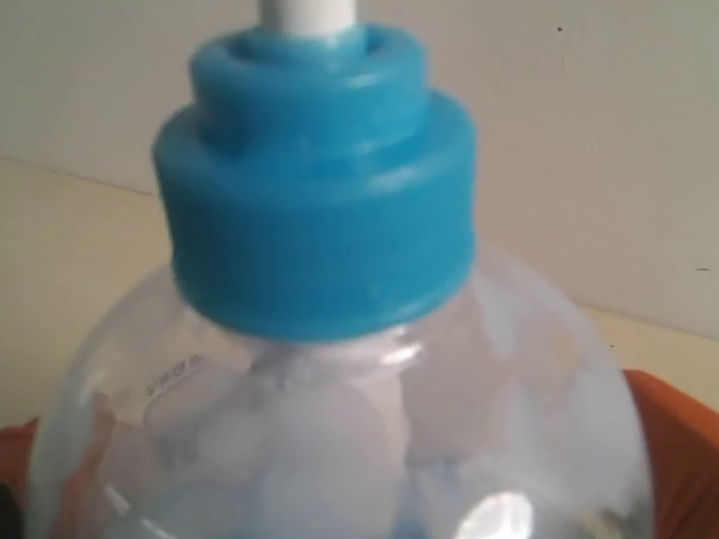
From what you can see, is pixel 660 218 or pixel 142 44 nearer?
pixel 660 218

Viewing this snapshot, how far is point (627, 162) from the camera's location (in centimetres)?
30.8

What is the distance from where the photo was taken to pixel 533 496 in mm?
81

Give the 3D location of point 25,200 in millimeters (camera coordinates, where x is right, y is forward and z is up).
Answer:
(-313, 563, 65)

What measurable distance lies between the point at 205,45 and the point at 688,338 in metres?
0.34

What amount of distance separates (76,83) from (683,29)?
1.450ft

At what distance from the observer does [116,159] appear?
1.710 feet

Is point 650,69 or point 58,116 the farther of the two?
point 58,116

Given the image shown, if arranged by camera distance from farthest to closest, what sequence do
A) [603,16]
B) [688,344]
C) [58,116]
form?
[58,116]
[688,344]
[603,16]

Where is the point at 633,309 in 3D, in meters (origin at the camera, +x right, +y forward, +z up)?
(0.163, 0.355, -0.024)

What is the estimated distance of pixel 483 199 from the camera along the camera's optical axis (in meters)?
0.36

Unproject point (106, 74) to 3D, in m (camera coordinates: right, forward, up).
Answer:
(-0.198, 0.466, 0.153)

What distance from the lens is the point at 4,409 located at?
33.5cm

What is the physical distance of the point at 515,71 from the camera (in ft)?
1.02

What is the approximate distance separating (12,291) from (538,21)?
39.3 cm

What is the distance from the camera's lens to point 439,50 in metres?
0.32

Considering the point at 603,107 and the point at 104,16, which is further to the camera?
the point at 104,16

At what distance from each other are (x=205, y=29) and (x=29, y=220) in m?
0.26

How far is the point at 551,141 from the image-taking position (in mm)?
322

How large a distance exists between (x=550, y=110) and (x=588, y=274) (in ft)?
0.34

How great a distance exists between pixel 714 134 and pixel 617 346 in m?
0.13

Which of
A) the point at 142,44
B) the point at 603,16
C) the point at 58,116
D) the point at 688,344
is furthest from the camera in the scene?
the point at 58,116

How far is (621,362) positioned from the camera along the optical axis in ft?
1.10
